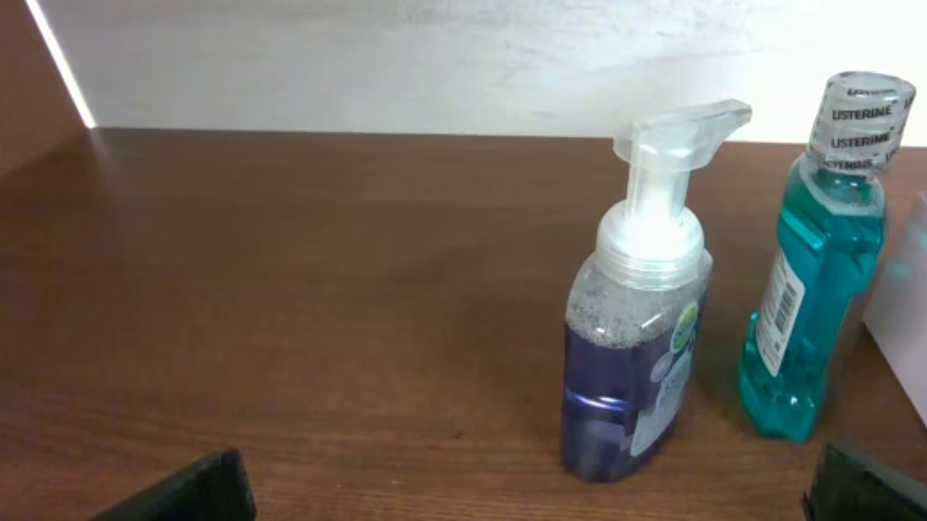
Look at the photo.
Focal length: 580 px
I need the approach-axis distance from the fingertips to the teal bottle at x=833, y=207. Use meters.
0.150 m in the pointing direction.
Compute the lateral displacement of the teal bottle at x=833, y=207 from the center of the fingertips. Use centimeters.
Close to 12.0 cm to the right.
